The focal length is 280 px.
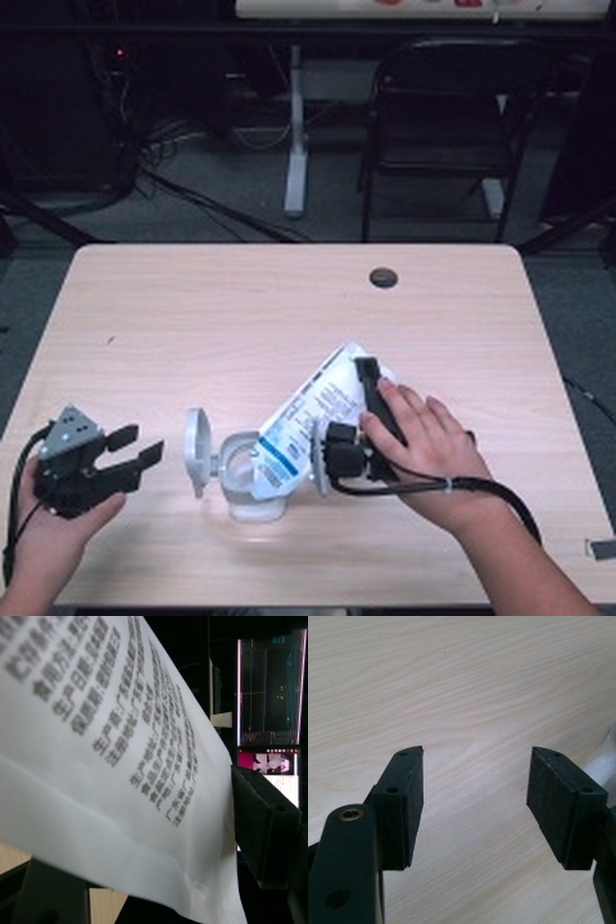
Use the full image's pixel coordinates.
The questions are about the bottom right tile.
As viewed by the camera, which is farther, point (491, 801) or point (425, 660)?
point (425, 660)

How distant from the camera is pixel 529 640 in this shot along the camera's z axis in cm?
34.7

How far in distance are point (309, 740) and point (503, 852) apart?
0.169 m

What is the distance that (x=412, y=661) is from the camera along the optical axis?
293 millimetres

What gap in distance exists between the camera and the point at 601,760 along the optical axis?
6.35 inches

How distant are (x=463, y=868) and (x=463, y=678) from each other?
0.192 meters

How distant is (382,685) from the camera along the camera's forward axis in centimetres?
26.4

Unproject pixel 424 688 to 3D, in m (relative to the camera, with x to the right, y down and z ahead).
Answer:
(-0.037, -0.079, 0.268)

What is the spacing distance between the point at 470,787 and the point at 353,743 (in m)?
0.099

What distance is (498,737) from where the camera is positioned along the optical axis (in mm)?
241

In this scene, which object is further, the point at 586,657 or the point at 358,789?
the point at 586,657

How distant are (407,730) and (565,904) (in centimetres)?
17.0

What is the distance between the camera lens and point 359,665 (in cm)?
27.9

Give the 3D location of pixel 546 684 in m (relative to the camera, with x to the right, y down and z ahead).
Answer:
(0.088, -0.090, 0.294)

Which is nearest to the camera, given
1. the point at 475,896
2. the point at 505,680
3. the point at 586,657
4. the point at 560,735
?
the point at 475,896

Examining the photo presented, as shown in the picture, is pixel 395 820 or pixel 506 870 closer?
pixel 395 820

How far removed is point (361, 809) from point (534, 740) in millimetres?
192

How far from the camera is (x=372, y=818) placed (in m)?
0.073

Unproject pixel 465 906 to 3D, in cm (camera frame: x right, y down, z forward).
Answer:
(0.2, 7.8, 15.9)

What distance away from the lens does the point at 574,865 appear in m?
0.087

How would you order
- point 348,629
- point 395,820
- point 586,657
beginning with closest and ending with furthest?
point 395,820 → point 348,629 → point 586,657

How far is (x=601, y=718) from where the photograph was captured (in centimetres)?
27.2

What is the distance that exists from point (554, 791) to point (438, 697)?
7.66 inches
